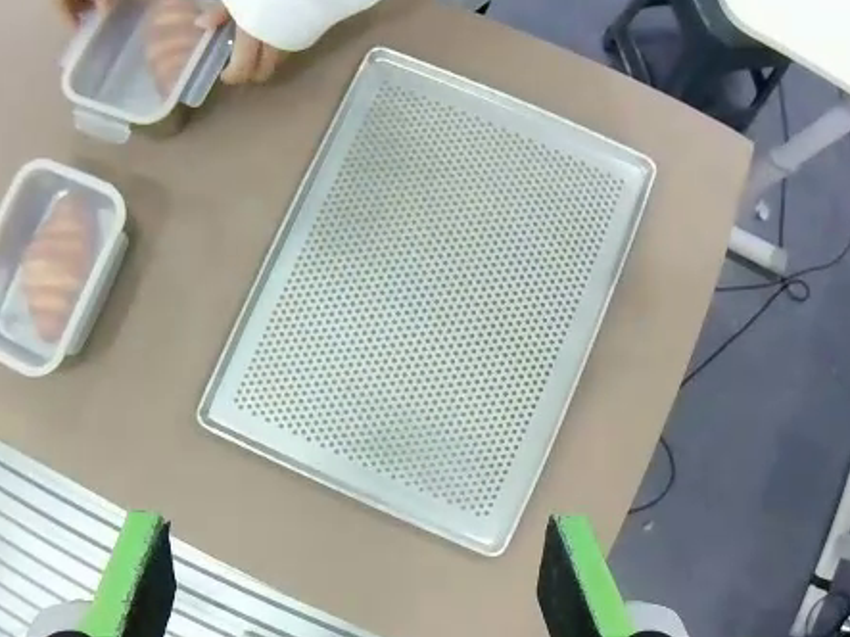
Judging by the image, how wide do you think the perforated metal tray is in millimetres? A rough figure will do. 310
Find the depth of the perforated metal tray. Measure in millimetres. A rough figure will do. 636
